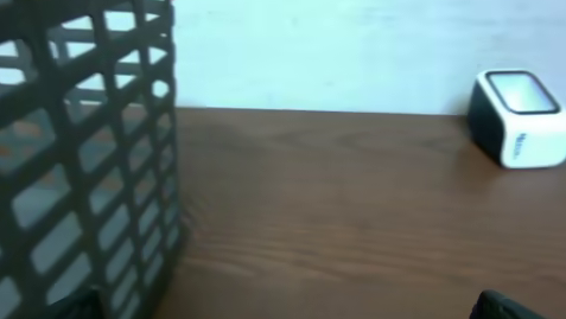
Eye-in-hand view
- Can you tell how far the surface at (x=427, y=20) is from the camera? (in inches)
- The depth is 21.5 inches.
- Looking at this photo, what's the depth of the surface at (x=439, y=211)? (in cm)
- 40.3 centimetres, roughly.
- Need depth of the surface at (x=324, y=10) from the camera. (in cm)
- Somewhere near 54.5 centimetres.
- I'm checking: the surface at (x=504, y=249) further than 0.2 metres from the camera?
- yes
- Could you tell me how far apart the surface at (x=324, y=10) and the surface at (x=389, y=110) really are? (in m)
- 0.187 metres
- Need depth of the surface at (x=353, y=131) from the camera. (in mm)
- About 564 millimetres.
